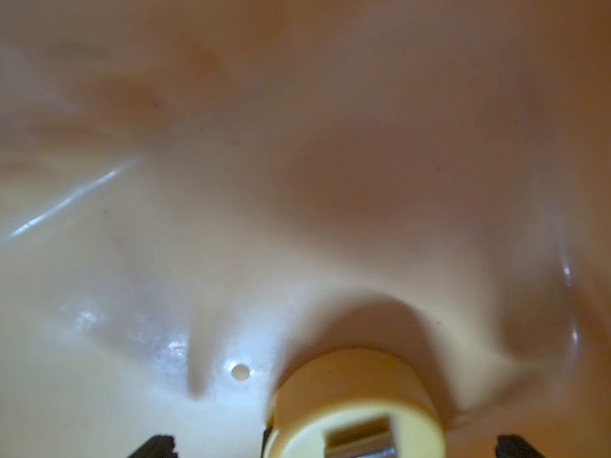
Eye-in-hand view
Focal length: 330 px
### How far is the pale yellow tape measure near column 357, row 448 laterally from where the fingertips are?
0.9 centimeters to the right.

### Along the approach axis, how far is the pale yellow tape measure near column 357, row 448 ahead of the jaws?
0.5 centimeters.

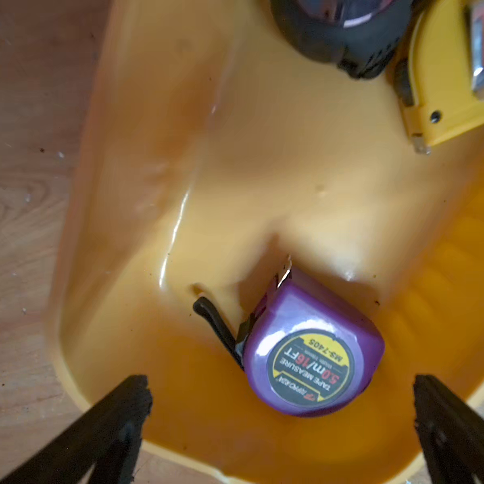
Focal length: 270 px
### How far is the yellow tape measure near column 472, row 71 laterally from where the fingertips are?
8.2 centimeters to the right.

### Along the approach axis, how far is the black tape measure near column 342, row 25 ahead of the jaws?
5.6 centimeters.

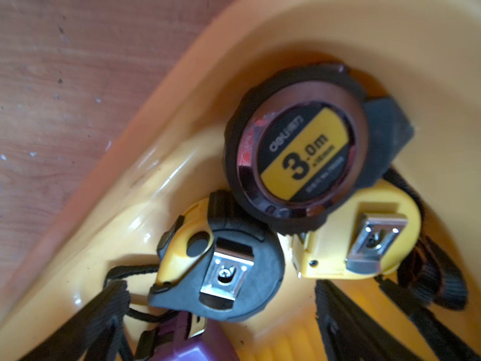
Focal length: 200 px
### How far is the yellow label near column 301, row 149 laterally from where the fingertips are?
3.1 centimeters to the right.

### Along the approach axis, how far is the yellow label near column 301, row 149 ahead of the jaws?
0.7 centimeters.

